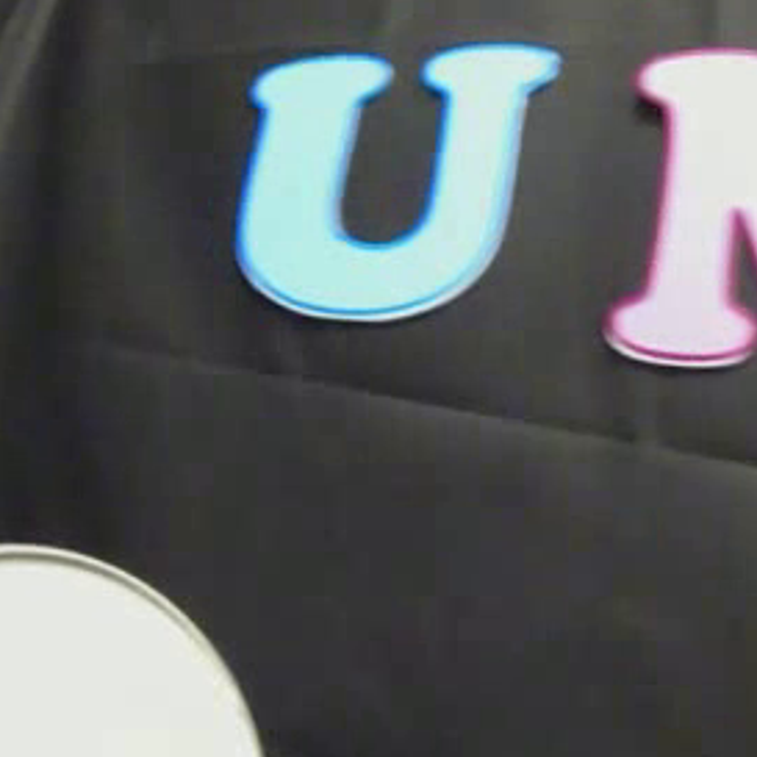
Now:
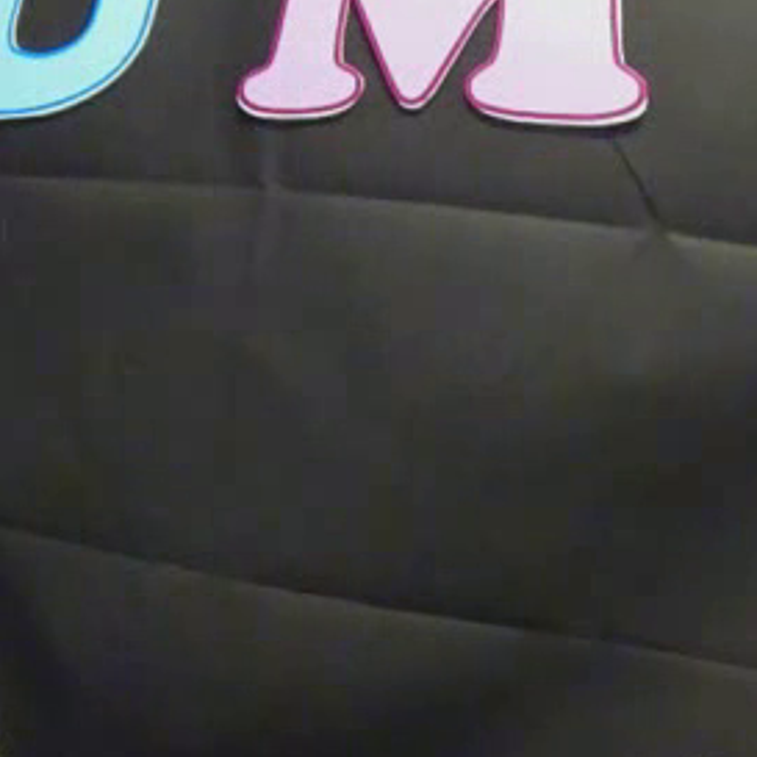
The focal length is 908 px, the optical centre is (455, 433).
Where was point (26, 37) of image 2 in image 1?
[351, 220]
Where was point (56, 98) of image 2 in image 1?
[392, 302]
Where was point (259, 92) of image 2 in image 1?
[634, 329]
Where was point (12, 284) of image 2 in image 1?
[338, 505]
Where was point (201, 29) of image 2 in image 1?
[558, 235]
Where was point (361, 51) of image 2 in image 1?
[754, 290]
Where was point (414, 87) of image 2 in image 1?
out of view
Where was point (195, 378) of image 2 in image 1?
[552, 642]
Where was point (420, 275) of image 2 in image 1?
out of view
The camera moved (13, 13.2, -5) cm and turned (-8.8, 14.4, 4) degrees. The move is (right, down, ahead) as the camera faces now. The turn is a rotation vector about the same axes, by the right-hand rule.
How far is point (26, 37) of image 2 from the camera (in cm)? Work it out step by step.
Match in image 1: (351, 220)
Lens distortion: too large to triangulate
Depth: about 79.1 cm
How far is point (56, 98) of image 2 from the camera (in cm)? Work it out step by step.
Match in image 1: (392, 302)
Lens distortion: too large to triangulate
Depth: about 78.1 cm
